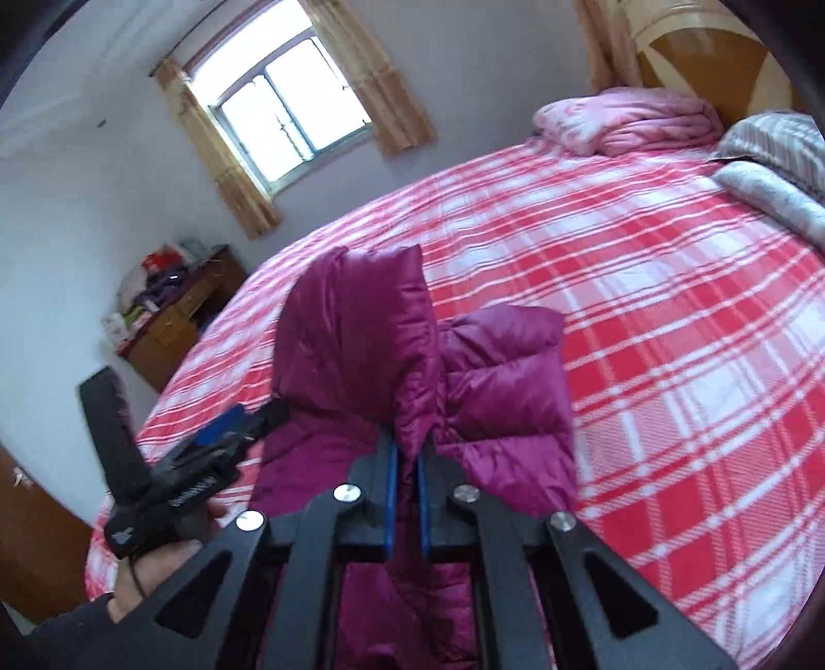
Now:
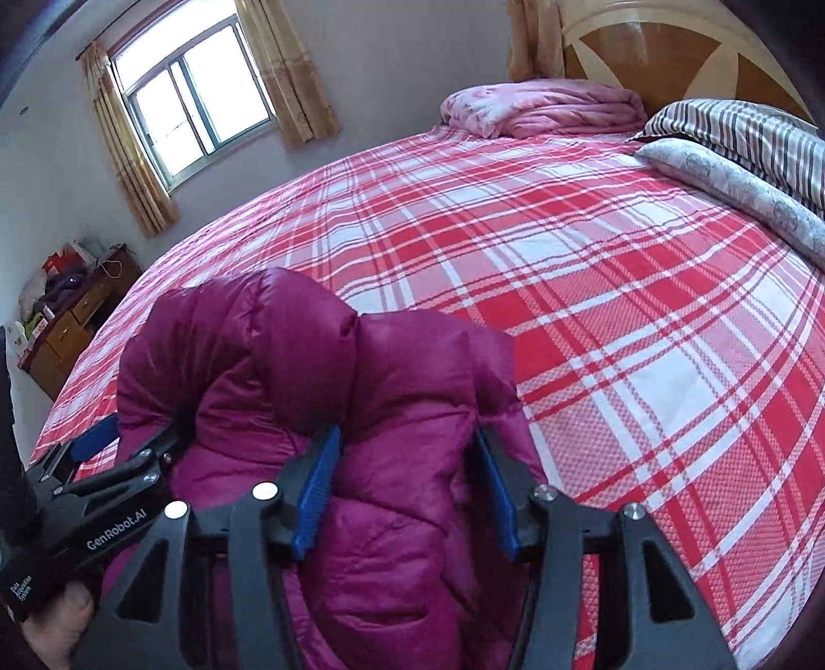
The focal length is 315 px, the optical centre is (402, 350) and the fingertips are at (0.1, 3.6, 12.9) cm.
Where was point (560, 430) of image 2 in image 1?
[643, 415]
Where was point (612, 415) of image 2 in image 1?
[676, 408]
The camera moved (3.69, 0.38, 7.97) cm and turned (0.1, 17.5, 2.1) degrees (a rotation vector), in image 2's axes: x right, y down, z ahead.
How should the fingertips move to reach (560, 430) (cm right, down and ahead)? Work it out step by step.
Match in image 1: (643, 415)
Lens distortion: too large to triangulate
Depth by eye: about 12.2 cm
Right of the camera: about 6.9 cm
Down from the camera: about 3.5 cm
From the fingertips = (right, down, depth) - fingertips = (6.9, 3.5, 12.2) - (0.1, 3.6, 12.9) = (6.8, -0.1, -0.7) cm
Would closing now pinch that exact spot? no
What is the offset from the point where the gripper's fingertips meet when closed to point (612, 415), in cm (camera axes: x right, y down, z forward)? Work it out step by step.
Match in image 1: (676, 408)
Lens distortion: too large to triangulate
Depth by eye: about 11.6 cm
Right of the camera: about 9.4 cm
Down from the camera: about 2.9 cm
From the fingertips = (right, down, depth) - fingertips = (9.4, 2.9, 11.6) - (0.1, 3.6, 12.9) = (9.3, -0.7, -1.3) cm
Would closing now pinch that exact spot? no
